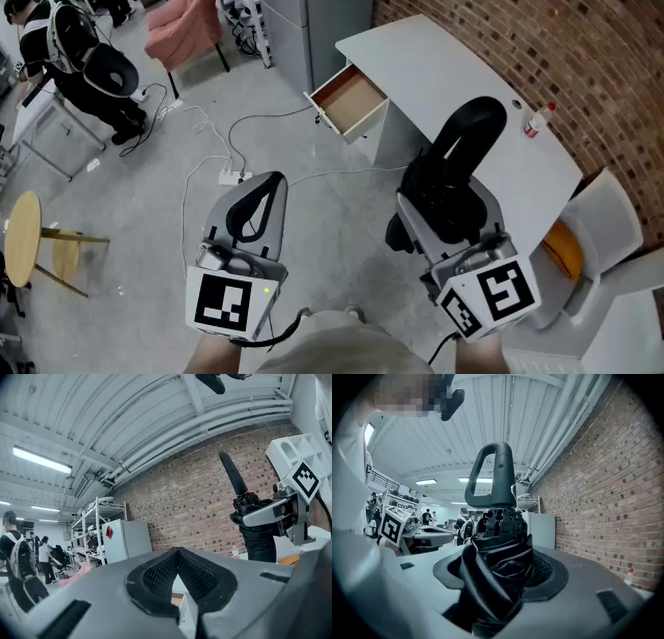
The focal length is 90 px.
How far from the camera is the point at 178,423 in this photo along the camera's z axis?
1.31m

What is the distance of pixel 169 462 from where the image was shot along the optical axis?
1.61m

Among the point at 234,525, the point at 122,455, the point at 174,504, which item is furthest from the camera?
the point at 122,455

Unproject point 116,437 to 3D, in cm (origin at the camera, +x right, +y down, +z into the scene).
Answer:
(-92.0, -123.4, 132.4)

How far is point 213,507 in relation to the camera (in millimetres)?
1165

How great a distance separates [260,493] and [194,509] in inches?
38.37

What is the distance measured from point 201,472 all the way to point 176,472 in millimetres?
438

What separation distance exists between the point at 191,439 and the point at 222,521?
53.87 inches

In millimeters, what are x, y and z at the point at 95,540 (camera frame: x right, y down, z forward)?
(-1475, 707, 1659)

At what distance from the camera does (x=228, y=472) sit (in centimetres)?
18.8

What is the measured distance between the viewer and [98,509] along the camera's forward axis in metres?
1.61

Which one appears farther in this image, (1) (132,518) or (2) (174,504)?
(1) (132,518)

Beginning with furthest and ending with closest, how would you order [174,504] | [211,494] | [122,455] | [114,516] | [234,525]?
[114,516] > [122,455] > [174,504] > [211,494] > [234,525]

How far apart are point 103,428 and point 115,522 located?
1538mm

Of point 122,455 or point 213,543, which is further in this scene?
point 122,455

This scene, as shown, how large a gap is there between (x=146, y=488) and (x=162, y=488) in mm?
376

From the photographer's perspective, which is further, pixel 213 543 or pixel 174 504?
pixel 174 504

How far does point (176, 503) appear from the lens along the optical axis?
144.2cm

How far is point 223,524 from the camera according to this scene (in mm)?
1072

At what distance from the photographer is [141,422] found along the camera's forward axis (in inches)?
46.75

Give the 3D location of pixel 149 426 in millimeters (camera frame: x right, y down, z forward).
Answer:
(-310, -1397, 1299)

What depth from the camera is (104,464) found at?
161.3cm

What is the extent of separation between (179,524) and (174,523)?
81 mm
